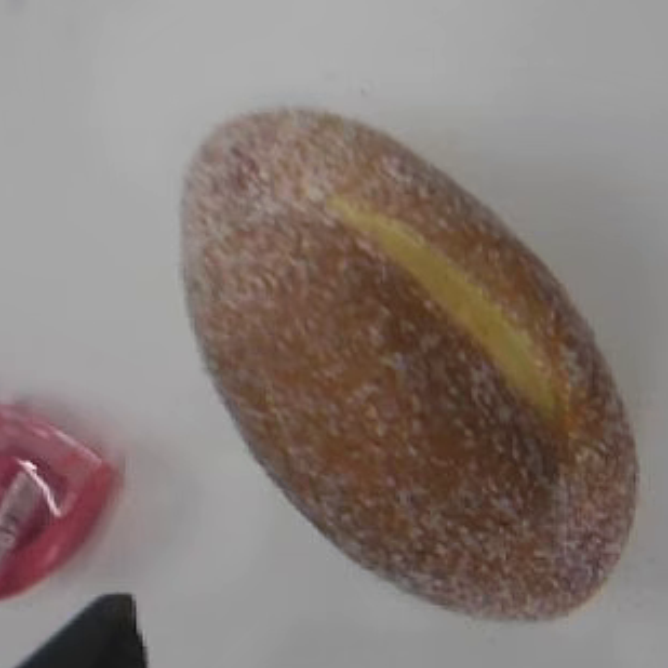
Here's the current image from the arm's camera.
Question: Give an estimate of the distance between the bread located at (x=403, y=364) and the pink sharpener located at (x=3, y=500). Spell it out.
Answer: ten centimetres

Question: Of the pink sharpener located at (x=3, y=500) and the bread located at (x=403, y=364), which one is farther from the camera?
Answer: the pink sharpener

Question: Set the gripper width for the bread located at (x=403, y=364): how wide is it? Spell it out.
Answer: six centimetres

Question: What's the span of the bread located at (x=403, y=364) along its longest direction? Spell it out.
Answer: eleven centimetres

